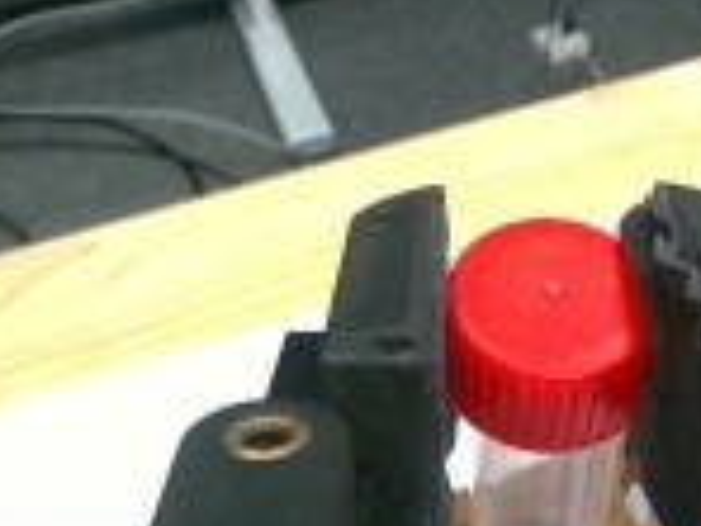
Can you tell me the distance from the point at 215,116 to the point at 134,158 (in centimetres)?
13.7

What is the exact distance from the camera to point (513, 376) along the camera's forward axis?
81mm

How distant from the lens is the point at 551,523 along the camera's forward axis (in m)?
0.10

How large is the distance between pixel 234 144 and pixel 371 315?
1.42 metres

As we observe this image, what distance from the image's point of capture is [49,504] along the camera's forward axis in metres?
0.28

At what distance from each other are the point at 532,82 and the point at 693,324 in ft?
4.81

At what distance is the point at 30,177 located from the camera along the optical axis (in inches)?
58.43

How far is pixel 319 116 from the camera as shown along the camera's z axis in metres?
1.46

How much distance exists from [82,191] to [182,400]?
119.5 cm

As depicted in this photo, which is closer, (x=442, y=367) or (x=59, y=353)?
(x=442, y=367)

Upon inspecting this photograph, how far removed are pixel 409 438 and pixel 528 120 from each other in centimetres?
34.3

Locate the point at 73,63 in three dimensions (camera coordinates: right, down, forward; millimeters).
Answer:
(-441, -322, 1704)

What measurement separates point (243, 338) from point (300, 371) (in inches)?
9.02

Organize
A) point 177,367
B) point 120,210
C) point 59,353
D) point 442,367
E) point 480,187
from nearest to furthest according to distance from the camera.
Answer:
1. point 442,367
2. point 177,367
3. point 59,353
4. point 480,187
5. point 120,210

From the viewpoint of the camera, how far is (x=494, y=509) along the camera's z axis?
98mm

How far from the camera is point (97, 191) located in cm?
143.8

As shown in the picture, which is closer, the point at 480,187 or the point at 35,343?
the point at 35,343

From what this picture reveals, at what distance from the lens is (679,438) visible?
8.2 cm

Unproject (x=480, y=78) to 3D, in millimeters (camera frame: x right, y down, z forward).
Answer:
(198, -276, 1523)

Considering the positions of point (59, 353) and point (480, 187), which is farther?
point (480, 187)

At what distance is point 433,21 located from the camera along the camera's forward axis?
167.4 cm

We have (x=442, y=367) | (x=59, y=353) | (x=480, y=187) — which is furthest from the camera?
(x=480, y=187)

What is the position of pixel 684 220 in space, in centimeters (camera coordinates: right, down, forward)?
(2.9, -0.4, 8.6)
